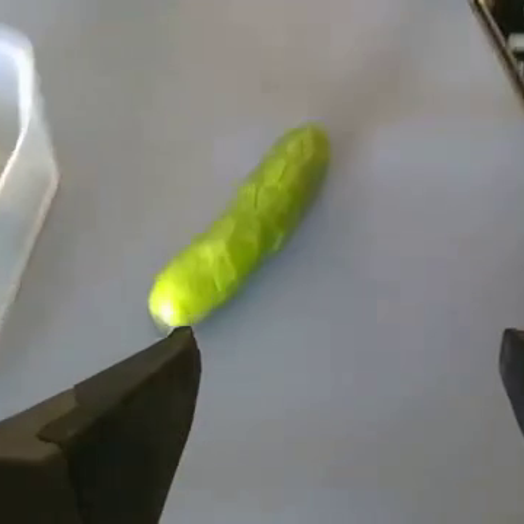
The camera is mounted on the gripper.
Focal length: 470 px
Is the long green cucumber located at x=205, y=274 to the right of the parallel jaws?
No.
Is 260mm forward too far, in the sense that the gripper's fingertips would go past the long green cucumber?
Yes.
